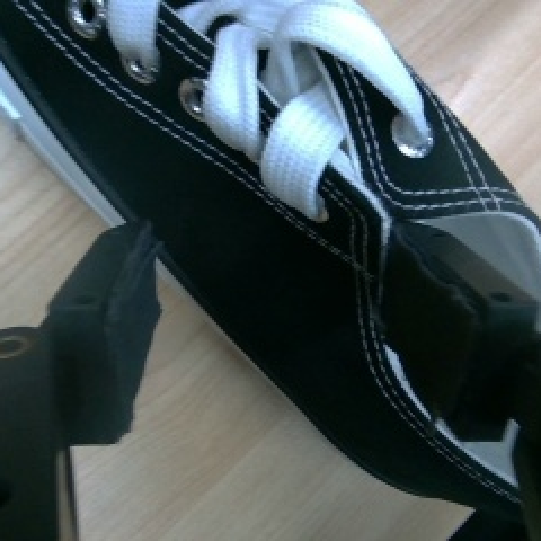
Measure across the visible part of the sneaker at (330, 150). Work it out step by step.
Physical span ≈ 8.1 cm
Edge pixels: (193, 292), (408, 71)
Span in the image = √((408 - 193)² + (292 - 71)²) = 308 px
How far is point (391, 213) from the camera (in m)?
0.11
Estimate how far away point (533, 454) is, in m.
0.07
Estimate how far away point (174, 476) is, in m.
0.16
